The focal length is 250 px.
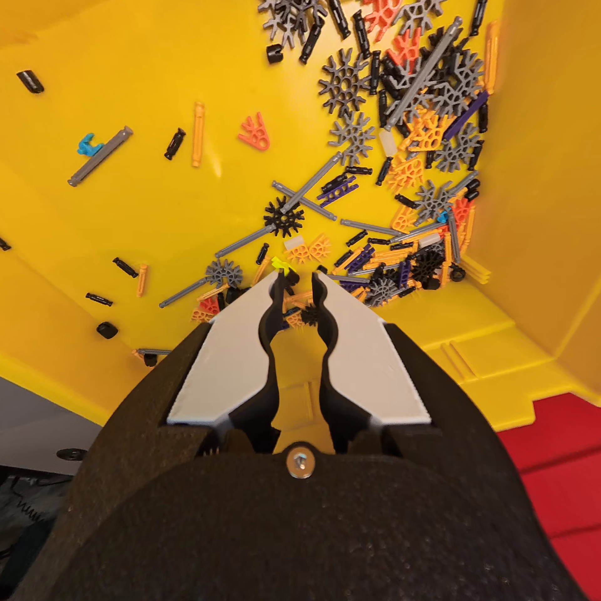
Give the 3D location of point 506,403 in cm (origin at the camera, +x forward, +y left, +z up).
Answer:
(13.3, -10.9, -5.4)

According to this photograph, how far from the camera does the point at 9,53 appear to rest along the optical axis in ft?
0.306

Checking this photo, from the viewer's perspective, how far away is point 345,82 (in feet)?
0.363

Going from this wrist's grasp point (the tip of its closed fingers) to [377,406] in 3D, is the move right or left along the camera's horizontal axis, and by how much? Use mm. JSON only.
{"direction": "right", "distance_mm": 20}

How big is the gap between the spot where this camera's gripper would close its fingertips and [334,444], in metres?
0.099

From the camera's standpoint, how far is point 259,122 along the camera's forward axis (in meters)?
0.115

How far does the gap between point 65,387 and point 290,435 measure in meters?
0.136

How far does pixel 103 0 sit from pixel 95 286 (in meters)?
0.134

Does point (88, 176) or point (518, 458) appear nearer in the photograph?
point (88, 176)

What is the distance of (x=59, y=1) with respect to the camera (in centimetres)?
8.4

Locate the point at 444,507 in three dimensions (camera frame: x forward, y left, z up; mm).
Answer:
(46, -26, -37)

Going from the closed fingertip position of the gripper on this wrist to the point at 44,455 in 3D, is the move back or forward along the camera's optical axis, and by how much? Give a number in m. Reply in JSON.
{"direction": "forward", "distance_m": 0.140}

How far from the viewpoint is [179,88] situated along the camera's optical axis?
105 millimetres

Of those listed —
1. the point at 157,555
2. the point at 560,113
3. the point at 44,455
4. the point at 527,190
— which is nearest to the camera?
the point at 157,555

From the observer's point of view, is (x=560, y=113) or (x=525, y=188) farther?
(x=525, y=188)

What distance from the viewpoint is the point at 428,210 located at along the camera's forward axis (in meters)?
0.148

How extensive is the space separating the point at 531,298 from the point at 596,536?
0.112 metres

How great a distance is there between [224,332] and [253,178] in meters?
0.084

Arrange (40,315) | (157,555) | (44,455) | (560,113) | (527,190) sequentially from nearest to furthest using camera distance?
1. (157,555)
2. (560,113)
3. (527,190)
4. (40,315)
5. (44,455)

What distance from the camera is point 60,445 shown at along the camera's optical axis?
0.929 ft

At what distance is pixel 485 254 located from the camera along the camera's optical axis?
0.528 feet

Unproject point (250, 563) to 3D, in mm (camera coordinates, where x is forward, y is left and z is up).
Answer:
(40, 8, -41)

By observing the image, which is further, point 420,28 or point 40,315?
point 40,315

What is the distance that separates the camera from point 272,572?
0.127 ft

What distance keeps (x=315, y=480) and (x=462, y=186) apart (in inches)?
6.49

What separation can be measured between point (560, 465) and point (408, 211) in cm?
16.1

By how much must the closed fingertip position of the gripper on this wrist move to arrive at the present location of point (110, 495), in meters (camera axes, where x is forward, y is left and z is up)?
(-0.103, 0.038, -0.053)
